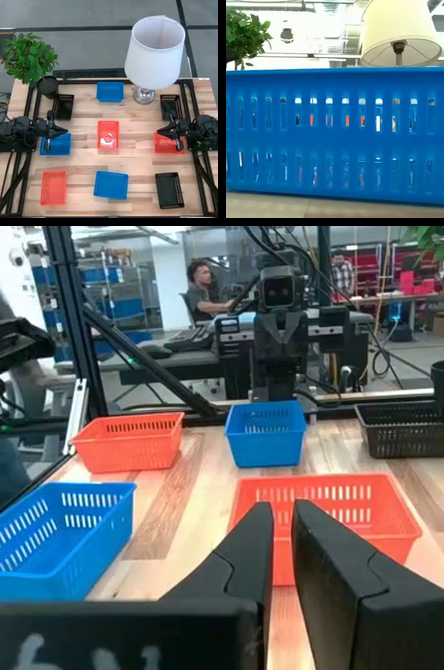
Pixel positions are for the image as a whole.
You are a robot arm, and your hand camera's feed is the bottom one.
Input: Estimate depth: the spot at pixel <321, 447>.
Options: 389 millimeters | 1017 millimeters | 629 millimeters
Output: 629 millimeters
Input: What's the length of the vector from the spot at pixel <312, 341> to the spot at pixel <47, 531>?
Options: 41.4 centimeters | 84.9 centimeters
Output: 41.4 centimeters
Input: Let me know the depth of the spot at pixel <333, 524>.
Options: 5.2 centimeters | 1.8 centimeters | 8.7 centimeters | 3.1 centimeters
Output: 8.7 centimeters
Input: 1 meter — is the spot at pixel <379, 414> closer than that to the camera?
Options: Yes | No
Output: Yes
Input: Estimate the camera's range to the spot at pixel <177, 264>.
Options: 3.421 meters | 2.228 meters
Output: 3.421 meters
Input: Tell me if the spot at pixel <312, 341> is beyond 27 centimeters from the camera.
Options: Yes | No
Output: Yes
